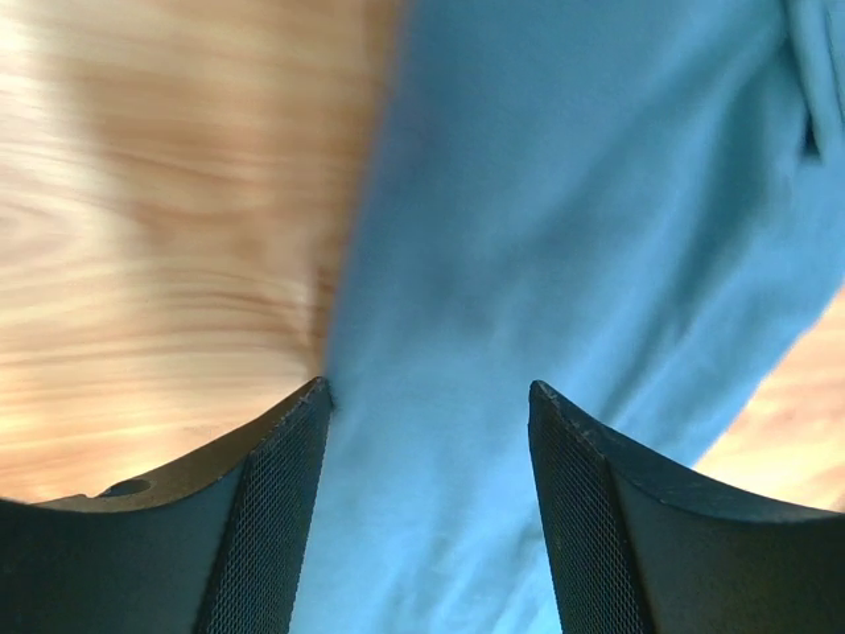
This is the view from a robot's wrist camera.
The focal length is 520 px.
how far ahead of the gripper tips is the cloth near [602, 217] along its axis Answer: ~42 mm
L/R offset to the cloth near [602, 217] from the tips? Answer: right: 52 mm
